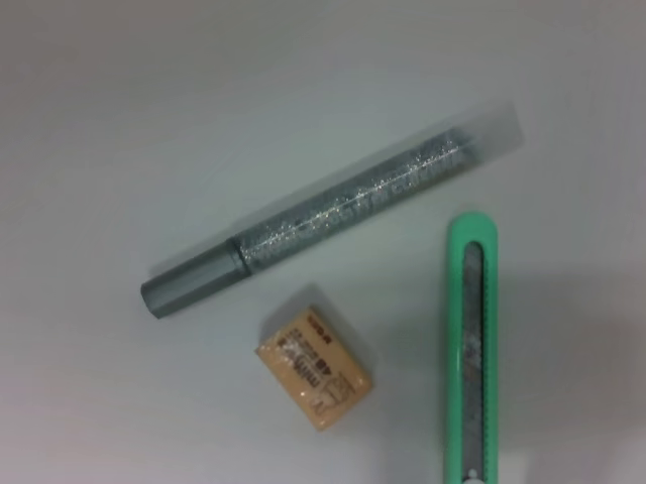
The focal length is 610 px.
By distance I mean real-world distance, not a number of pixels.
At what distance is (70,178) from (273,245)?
0.236ft

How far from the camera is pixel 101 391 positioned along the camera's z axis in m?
0.19

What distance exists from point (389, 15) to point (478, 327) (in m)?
0.11

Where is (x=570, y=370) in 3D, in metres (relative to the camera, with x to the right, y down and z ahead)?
(0.076, 0.040, 0.194)

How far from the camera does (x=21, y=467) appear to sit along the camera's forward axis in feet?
0.63

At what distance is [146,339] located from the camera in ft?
0.64

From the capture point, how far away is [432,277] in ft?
0.65

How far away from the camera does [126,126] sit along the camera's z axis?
204mm

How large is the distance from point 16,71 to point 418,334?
0.521 feet

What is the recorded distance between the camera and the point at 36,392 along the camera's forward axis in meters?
0.19

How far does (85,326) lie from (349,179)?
9.6 cm

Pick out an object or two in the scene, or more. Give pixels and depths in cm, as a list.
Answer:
- silver glue stick (313, 226): 19.0 cm
- tan eraser (313, 371): 18.4 cm

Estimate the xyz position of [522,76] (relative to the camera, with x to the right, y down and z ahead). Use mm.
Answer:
(64, -56, 205)

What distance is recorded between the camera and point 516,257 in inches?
7.80

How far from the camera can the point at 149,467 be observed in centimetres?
19.1
